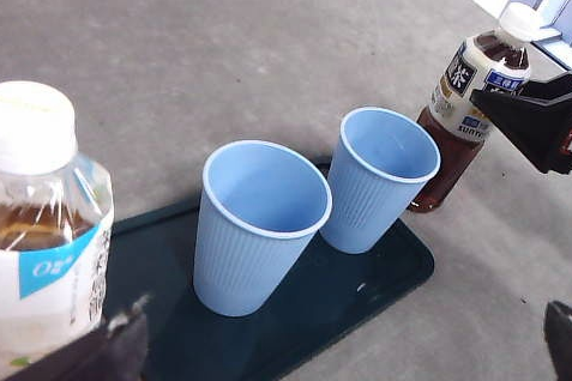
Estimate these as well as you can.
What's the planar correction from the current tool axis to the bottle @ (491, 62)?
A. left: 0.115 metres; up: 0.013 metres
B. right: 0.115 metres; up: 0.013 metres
B
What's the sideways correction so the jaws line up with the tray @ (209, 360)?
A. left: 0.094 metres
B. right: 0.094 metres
A
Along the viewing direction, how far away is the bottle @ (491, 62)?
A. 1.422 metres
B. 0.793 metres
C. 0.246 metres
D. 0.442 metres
D
